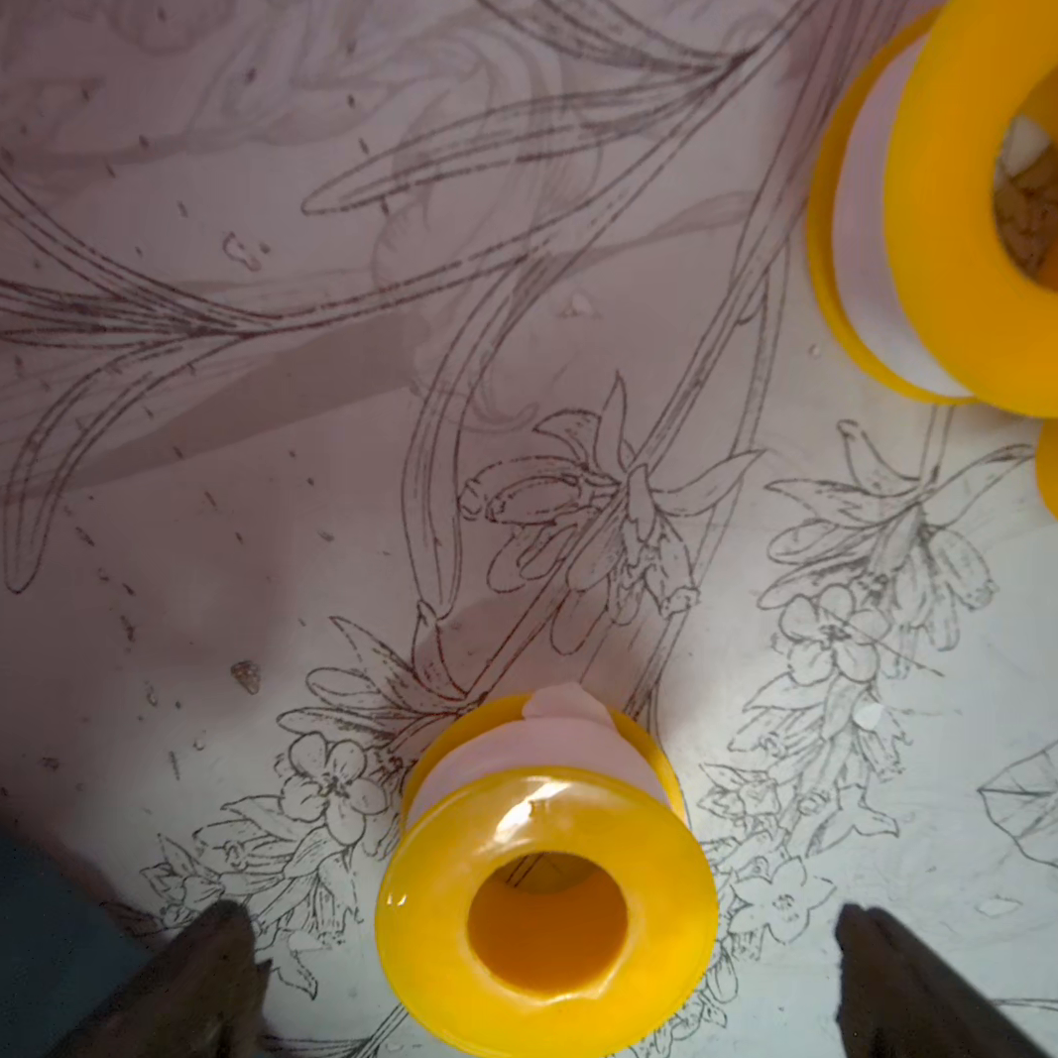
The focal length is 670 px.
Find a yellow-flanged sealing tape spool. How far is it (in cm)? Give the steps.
Pixel: (599, 971)
Edges: (377, 941), (687, 828)
Apparent size = √((687 - 377)² + (941 - 828)²) = 330 px
Actual size ≈ 5.4 cm
Depth = focal length · actual size / apparent size = 670 · 5.4 / 330 = 11.0 cm
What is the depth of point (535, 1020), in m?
0.114
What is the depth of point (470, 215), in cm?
10.5
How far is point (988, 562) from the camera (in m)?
0.124
